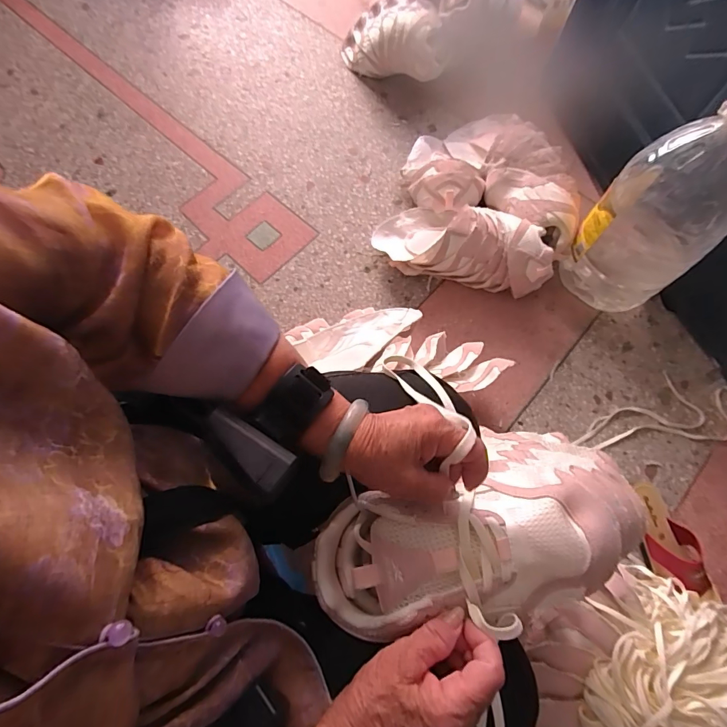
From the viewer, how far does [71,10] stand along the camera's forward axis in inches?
48.30

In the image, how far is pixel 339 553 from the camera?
0.360 meters

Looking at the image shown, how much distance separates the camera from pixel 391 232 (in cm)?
92.8

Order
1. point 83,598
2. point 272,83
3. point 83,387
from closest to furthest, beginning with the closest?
point 83,598 → point 83,387 → point 272,83

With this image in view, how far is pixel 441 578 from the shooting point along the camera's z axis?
0.306 meters

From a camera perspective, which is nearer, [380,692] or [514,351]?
[380,692]

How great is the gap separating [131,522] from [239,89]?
1235mm

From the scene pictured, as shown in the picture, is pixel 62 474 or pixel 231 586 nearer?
pixel 62 474

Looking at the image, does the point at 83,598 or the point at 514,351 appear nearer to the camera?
the point at 83,598

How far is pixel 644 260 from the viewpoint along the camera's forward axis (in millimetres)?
830

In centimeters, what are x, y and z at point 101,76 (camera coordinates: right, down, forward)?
(-73.1, -79.9, 114.0)

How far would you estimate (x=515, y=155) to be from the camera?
35.67 inches

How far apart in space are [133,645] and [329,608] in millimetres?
167

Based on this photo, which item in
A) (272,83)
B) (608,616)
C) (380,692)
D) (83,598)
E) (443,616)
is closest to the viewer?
(83,598)

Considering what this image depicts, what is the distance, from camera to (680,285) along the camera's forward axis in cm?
85.0

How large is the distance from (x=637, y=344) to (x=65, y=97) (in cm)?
157.8

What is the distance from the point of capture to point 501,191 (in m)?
0.886

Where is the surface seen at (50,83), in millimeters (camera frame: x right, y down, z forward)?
(-857, -764, 1118)

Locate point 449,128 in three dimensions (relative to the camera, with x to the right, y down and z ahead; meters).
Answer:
(0.229, -0.623, 1.084)

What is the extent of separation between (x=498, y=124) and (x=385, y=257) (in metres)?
0.467

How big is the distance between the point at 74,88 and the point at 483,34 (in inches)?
43.13

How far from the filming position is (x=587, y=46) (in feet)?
3.243

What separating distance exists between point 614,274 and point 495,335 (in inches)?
10.73
